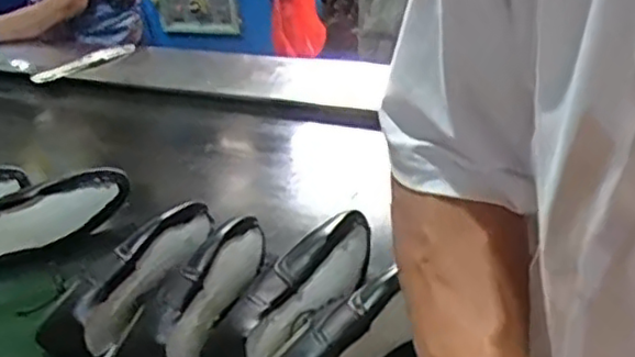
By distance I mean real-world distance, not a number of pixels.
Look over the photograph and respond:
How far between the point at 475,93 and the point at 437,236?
0.087 meters

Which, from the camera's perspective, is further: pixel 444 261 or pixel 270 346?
pixel 270 346

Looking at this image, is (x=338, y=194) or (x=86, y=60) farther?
(x=86, y=60)

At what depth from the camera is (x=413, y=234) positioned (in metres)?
0.428

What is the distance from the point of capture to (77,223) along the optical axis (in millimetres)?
1146

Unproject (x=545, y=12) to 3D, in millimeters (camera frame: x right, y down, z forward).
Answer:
(88, -64, 277)

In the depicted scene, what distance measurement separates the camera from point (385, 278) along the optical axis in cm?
83.4

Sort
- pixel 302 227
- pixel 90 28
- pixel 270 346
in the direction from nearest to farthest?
pixel 270 346, pixel 302 227, pixel 90 28

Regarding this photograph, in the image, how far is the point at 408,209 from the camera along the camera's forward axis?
17.30 inches

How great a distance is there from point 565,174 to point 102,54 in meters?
1.785

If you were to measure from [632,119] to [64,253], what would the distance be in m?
1.032

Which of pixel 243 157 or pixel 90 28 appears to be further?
pixel 90 28

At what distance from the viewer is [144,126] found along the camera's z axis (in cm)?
146.6

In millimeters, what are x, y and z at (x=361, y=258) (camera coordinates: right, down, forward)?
(58, 105, 957)

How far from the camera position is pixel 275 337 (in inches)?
32.54

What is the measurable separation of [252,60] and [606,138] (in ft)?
4.908

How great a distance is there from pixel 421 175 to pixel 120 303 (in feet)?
1.903

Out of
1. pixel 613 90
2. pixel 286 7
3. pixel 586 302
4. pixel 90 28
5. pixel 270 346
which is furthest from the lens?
pixel 286 7

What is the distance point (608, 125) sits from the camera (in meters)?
0.257

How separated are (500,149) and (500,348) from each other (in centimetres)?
10.5

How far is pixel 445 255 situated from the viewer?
1.345 ft

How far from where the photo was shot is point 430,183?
1.403 ft

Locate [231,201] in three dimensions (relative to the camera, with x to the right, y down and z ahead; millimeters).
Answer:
(-183, 49, 1569)
